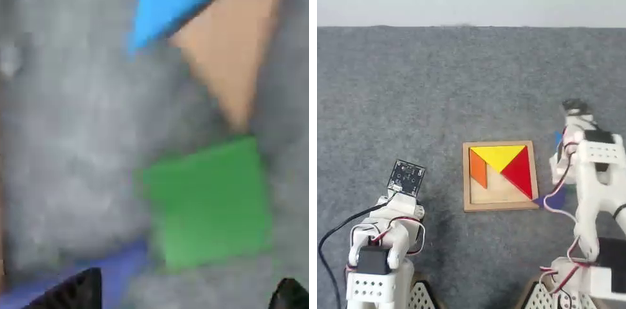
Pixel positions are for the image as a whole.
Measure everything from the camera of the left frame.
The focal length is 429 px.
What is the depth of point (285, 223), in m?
0.147
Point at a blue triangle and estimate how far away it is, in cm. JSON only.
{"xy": [173, 12], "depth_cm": 11.7}
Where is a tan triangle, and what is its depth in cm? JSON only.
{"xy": [229, 58], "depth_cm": 12.1}
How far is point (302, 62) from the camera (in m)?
0.127
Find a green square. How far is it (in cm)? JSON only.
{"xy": [205, 204], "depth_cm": 13.5}
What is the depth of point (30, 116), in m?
0.136
